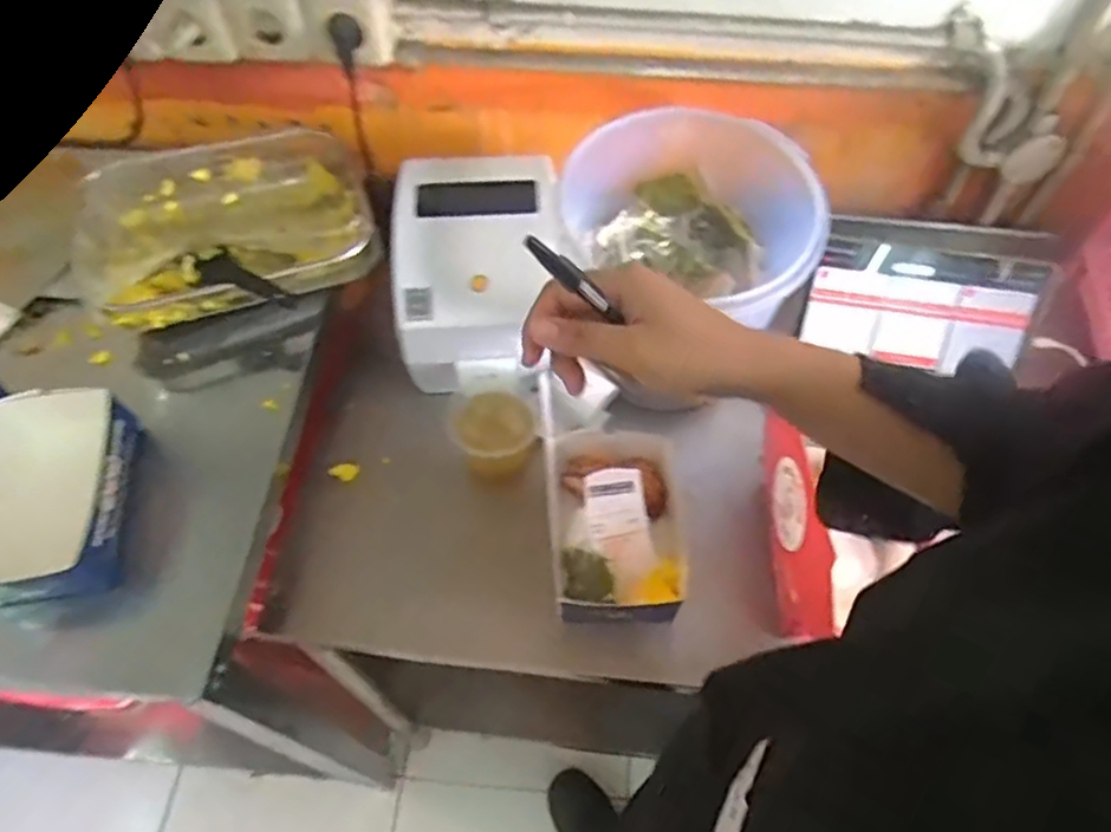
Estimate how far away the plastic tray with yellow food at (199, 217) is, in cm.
81.5
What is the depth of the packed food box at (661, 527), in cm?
74.5
